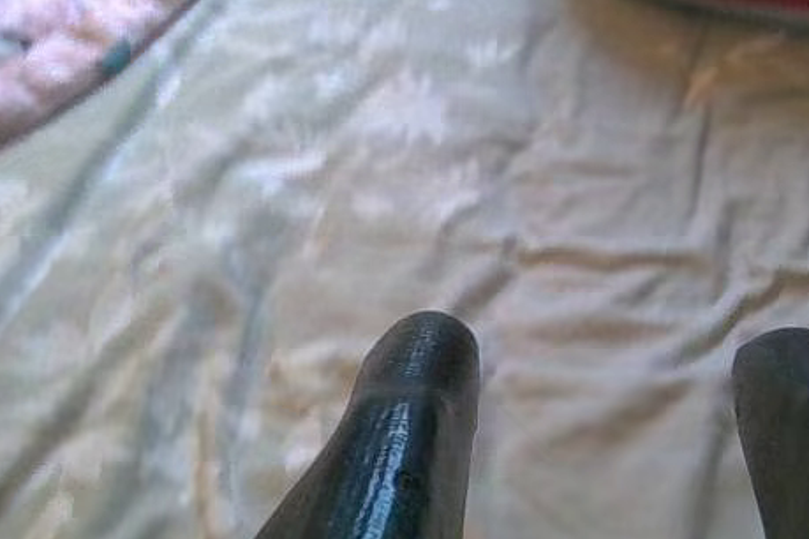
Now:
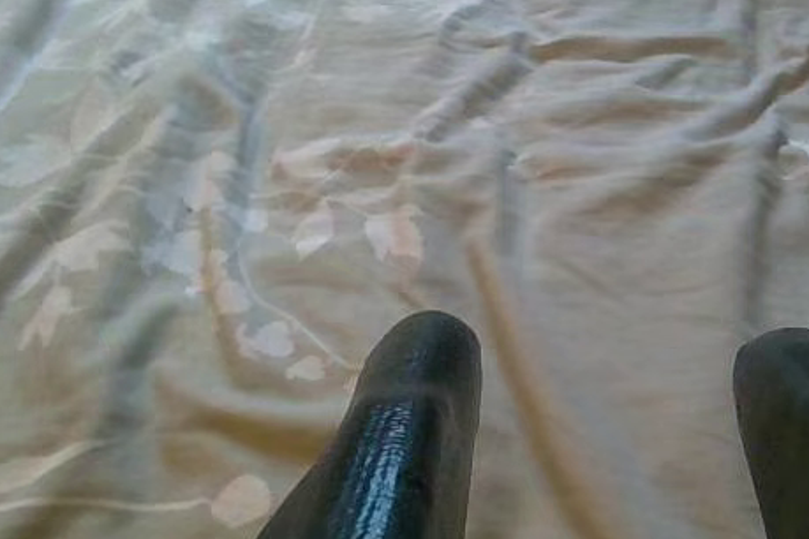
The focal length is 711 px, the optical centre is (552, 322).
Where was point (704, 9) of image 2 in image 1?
[683, 219]
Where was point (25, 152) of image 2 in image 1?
[46, 342]
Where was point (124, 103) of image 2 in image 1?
[141, 293]
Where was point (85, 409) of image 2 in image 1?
out of view
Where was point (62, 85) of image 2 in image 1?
[87, 271]
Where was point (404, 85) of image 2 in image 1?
[399, 289]
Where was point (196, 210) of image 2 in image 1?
[196, 415]
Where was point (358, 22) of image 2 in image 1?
[364, 216]
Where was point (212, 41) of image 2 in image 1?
[228, 230]
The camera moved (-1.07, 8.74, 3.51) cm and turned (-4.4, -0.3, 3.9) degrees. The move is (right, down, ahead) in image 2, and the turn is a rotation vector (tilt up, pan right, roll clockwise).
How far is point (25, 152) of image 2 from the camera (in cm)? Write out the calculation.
In image 1: (46, 342)
Lens distortion: small
With the camera's turn undone = (46, 342) rotated by (4.4, 0.3, -3.9) degrees = (53, 322)
Parallax in y = 322 - 152 = 170 px
Pixels from centre = 322 - 322 = 0 px
Depth = (focal length · move down - pixels from centre · move ahead) / parallax = (711 · 8.74 - 0 · 3.51) / 170 = (6214.14 - 0) / 170 = 6214.14 / 170 = 36.6 cm
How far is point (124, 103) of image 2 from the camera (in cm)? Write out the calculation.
In image 1: (141, 293)
Lens distortion: small
With the camera's turn undone = (141, 293) rotated by (4.4, 0.3, -3.9) degrees = (141, 266)
Parallax in y = 266 - 103 = 163 px
Pixels from centre = 266 - 322 = -56 px
Depth = (focal length · move down - pixels from centre · move ahead) / parallax = (711 · 8.74 - (-56) · 3.51) / 163 = (6214.14 - (-196.56)) / 163 = 6410.7 / 163 = 39.3 cm
